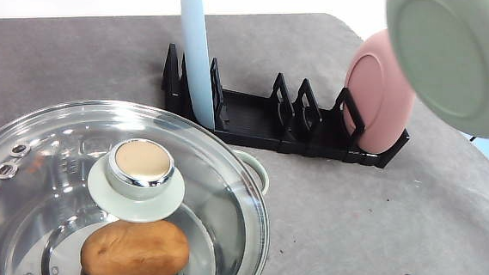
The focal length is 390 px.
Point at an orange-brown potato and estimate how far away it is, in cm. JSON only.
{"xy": [136, 252], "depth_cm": 34.8}
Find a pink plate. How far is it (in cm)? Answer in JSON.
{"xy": [375, 94], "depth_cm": 61.2}
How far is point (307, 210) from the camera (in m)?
0.588
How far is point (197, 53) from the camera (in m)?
0.467
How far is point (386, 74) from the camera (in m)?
0.582
